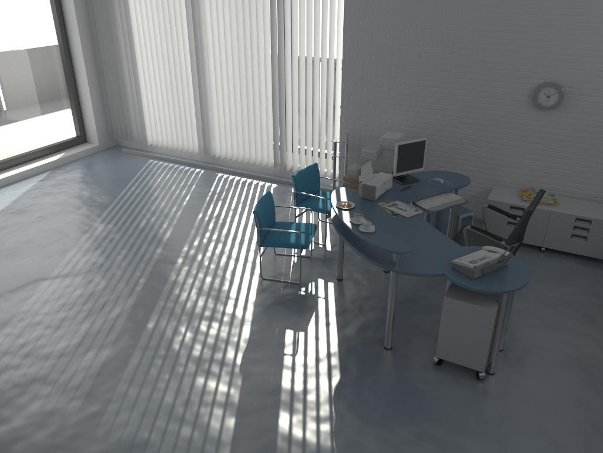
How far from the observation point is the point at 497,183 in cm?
588

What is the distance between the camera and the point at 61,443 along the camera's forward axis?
3.29 metres

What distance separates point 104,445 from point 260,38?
512 centimetres

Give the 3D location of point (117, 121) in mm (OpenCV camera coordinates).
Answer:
(-2934, -1670, 8368)

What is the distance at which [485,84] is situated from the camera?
18.1 feet

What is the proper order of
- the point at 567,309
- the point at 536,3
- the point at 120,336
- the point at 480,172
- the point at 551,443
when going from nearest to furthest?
the point at 551,443
the point at 120,336
the point at 567,309
the point at 536,3
the point at 480,172

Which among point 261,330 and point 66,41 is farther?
point 66,41

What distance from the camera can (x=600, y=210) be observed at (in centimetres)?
525

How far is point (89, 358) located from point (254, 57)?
14.3ft

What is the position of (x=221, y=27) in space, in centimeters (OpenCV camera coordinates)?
(-105, -261, 688)

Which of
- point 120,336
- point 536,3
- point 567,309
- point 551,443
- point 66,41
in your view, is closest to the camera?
point 551,443

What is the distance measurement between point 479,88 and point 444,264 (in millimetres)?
2659

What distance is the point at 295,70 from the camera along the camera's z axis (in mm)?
6622

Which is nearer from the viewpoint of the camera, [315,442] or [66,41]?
[315,442]

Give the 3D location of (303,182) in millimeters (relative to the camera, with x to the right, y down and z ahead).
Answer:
(19, -480, 5675)

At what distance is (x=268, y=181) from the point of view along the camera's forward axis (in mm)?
7295

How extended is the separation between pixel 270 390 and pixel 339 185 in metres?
3.23

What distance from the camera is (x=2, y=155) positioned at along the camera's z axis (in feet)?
24.4

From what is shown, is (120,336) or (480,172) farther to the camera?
(480,172)

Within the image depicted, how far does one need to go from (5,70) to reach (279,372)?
6.06 meters

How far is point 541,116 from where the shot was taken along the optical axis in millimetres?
5397

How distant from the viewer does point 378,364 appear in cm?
393

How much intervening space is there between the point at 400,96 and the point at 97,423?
14.8ft
